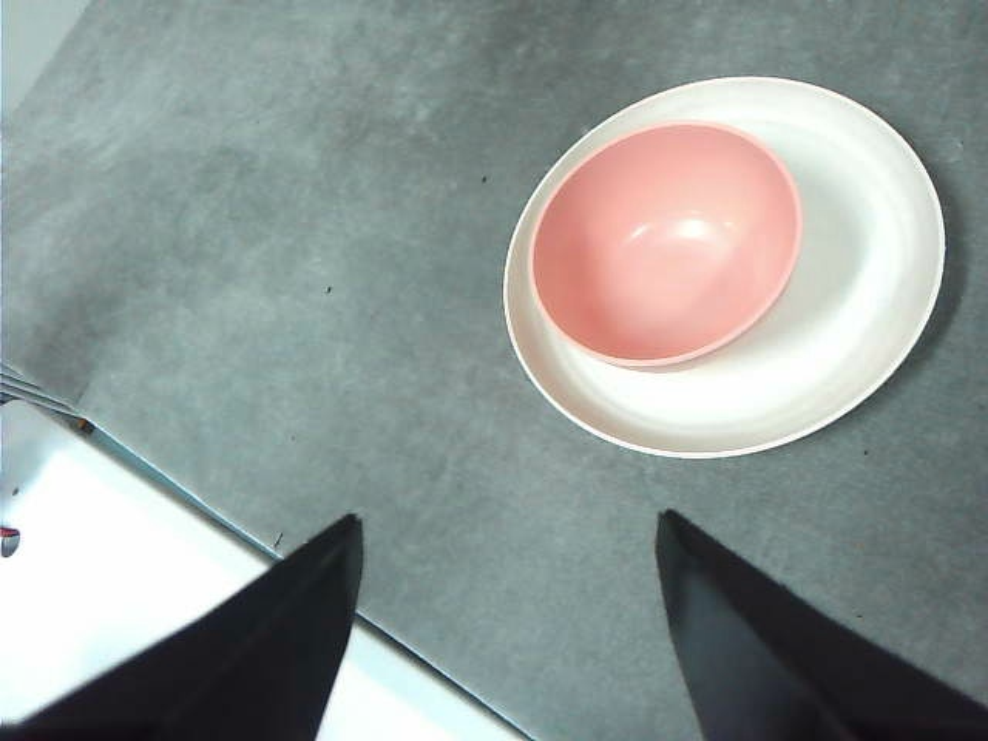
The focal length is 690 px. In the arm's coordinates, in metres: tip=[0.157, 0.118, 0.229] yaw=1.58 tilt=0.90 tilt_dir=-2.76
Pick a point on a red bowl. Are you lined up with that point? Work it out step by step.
Red bowl: at (667, 246)
Where the gripper would land if lowered vertically: (715, 635)
Error right in the image ≈ 0.000 m
Error up in the image ≈ 0.195 m
Image right, in the arm's axes = (cos(yaw), sin(yaw)) = (cos(1.58), sin(1.58)) = (-0.009, 1.000)
Image up, in the arm's axes = (-sin(yaw), cos(yaw)) = (-1.000, -0.009)
Move = error right × image right + error up × image up = 0.000 × (-0.009, 1.000) + 0.195 × (-1.000, -0.009) = (-0.195, -0.002) m
Goal = tip + move = (0.157, 0.118) + (-0.195, -0.002) = (-0.038, 0.116) m
Length of the move = √((-0.195)² + (-0.002)²) = 0.195 m
Lined up (within 0.02 m)? 0.195 ≥ 0.02, so no
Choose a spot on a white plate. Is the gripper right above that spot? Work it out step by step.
White plate: at (865, 295)
Where the gripper would land if lowered vertically: (715, 635)
Error right in the image ≈ 0.085 m
Error up in the image ≈ 0.144 m
Image right, in the arm's axes = (cos(yaw), sin(yaw)) = (cos(1.58), sin(1.58)) = (-0.009, 1.000)
Image up, in the arm's axes = (-sin(yaw), cos(yaw)) = (-1.000, -0.009)
Move = error right × image right + error up × image up = 0.085 × (-0.009, 1.000) + 0.144 × (-1.000, -0.009) = (-0.145, 0.084) m
Goal = tip + move = (0.157, 0.118) + (-0.145, 0.084) = (0.012, 0.202) m
Length of the move = √((-0.145)² + 0.084²) = 0.168 m
Lined up (within 0.02 m)? 0.168 ≥ 0.02, so no
